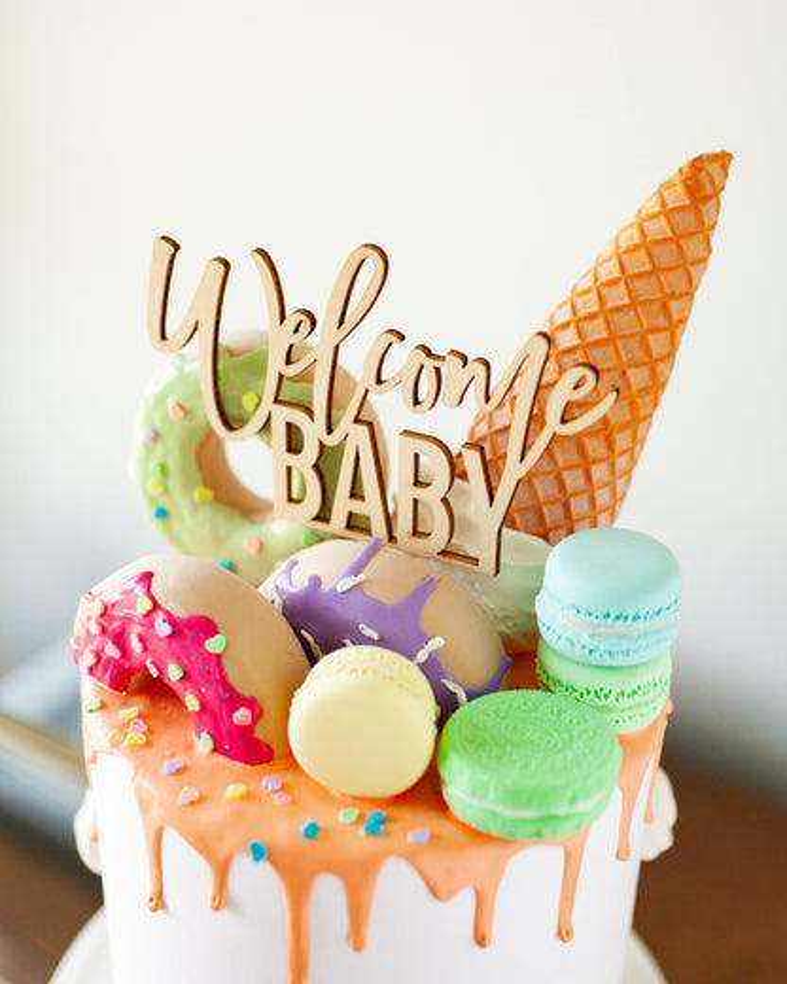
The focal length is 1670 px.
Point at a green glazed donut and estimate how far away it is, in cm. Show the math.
Position in the image: (207, 474)
Opposite edges: (180, 352), (252, 583)
Size in pixels = sqrt((252 - 180)**2 + (583 - 352)**2) = 242 px
True size ~ 7.6 cm
Distance from the camera = focal length * true size / size in pixels = 1670 * 7.6 / 242 = 52.4 cm
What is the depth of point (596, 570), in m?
0.452
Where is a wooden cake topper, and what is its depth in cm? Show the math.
Position in the image: (360, 434)
Opposite edges: (148, 305), (519, 479)
Size in pixels = sqrt((519 - 148)**2 + (479 - 305)**2) = 410 px
True size ~ 11.9 cm
Distance from the camera = focal length * true size / size in pixels = 1670 * 11.9 / 410 = 48.5 cm
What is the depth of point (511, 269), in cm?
64.2
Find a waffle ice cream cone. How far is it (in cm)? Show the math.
Position in the image: (619, 349)
Opposite edges: (532, 530), (706, 156)
Size in pixels = sqrt((706 - 532)**2 + (530 - 156)**2) = 412 px
True size ~ 12.0 cm
Distance from the camera = focal length * true size / size in pixels = 1670 * 12.0 / 412 = 48.6 cm
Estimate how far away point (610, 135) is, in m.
0.600
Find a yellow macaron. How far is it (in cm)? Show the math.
Position in the image: (364, 721)
Opposite edges: (349, 646), (377, 795)
Size in pixels = sqrt((377 - 349)**2 + (795 - 646)**2) = 152 px
True size ~ 4.0 cm
Distance from the camera = focal length * true size / size in pixels = 1670 * 4.0 / 152 = 43.9 cm
